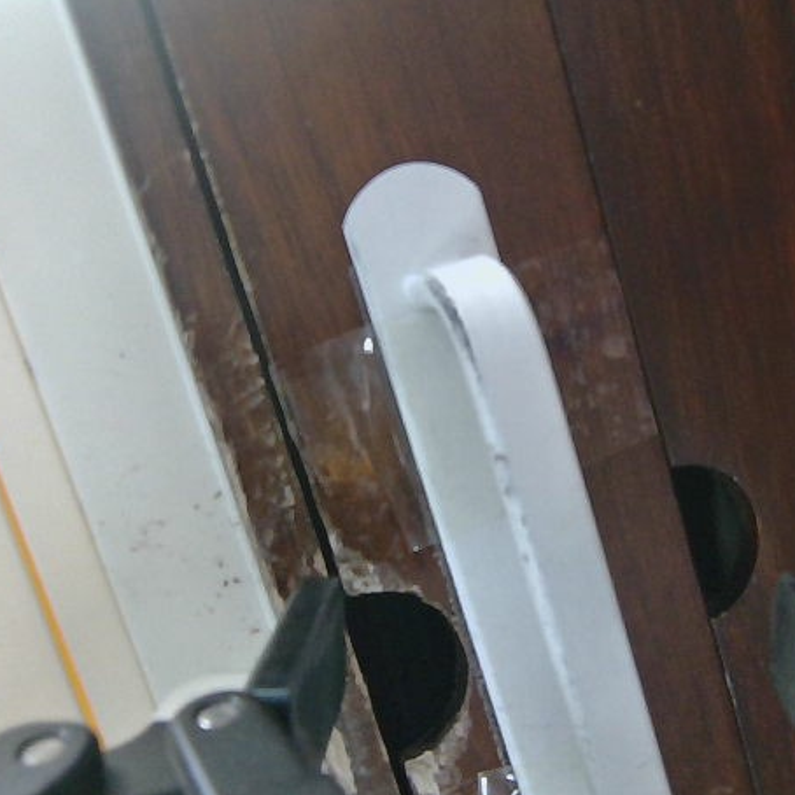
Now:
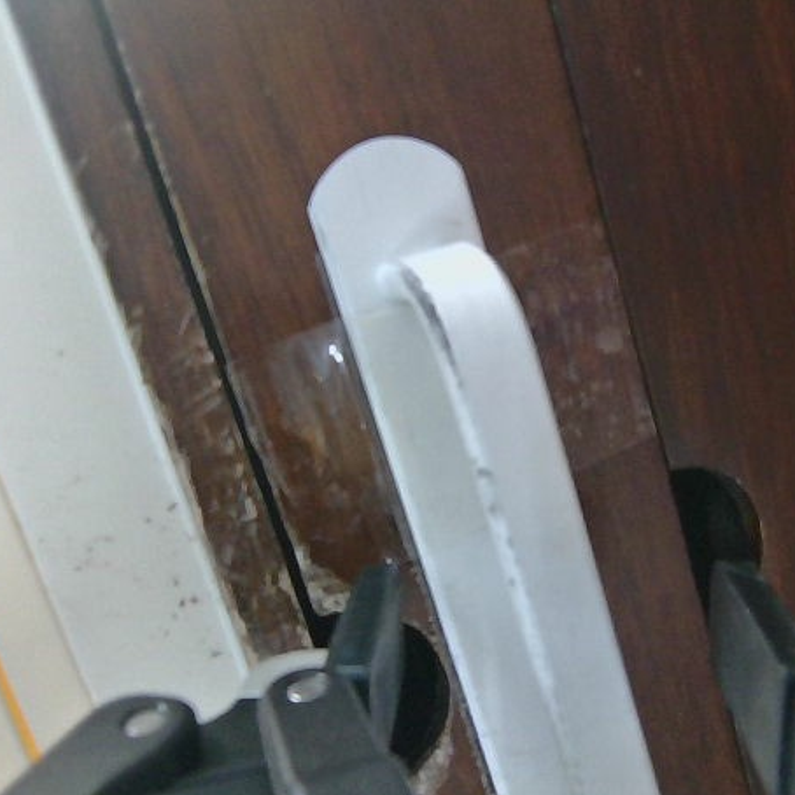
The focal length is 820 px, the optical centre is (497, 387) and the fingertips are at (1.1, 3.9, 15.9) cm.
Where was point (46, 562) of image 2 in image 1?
[105, 543]
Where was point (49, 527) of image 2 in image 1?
[109, 512]
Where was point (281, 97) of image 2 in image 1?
[319, 128]
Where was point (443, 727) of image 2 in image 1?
[462, 702]
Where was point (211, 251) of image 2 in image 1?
[256, 264]
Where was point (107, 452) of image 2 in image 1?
[162, 444]
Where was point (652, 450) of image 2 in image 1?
[654, 449]
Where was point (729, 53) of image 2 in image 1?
[721, 85]
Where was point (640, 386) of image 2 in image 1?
[642, 388]
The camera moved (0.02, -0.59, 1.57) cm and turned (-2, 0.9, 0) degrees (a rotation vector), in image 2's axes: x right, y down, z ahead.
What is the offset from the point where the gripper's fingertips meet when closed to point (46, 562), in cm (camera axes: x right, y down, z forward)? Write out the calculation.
Same point in image 1: (105, 543)
Lens distortion: small
Without the rotation = (105, 543) rotated by (2, -0.9, 0) degrees = (91, 515)
Parallax in y = 515 - 562 = -47 px
Pixels from centre = 515 - 387 = 128 px
Depth = (focal length * move down - pixels from centre * move ahead) / parallax = (820 * (-0.59) - 128 * 1.57) / (-47) = (-483.8 - 200.96) / (-47) = -684.76 / (-47) = 14.6 cm
Right of the camera = (x - centre x) * depth / focal length = (46 - 497) * 14.6 / 820 = -8.0 cm
Down from the camera = (y - centre y) * depth / focal length = (562 - 387) * 14.6 / 820 = 3.1 cm
From the fingertips = (right, down, depth) - fingertips = (-8.0, 3.1, 14.6) - (1.1, 3.9, 15.9) = (-9.1, -0.8, -1.3) cm
Between the fingers? no
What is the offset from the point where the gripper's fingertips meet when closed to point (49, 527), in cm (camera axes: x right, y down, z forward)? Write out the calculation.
Same point in image 1: (109, 512)
Lens distortion: small
Without the rotation = (109, 512) rotated by (2, -0.9, 0) degrees = (95, 484)
Parallax in x = 95 - 49 = 46 px
Pixels from centre = 95 - 497 = -402 px
Depth = (focal length * move right - pixels from centre * move ahead) / parallax = (820 * 0.02 - (-402) * 1.57) / 46 = (16.4 - (-631.14)) / 46 = 647.54 / 46 = 14.1 cm
Right of the camera = (x - centre x) * depth / focal length = (49 - 497) * 14.1 / 820 = -7.7 cm
Down from the camera = (y - centre y) * depth / focal length = (527 - 387) * 14.1 / 820 = 2.4 cm
From the fingertips = (right, down, depth) - fingertips = (-7.7, 2.4, 14.1) - (1.1, 3.9, 15.9) = (-8.8, -1.5, -1.8) cm
Between the fingers? no
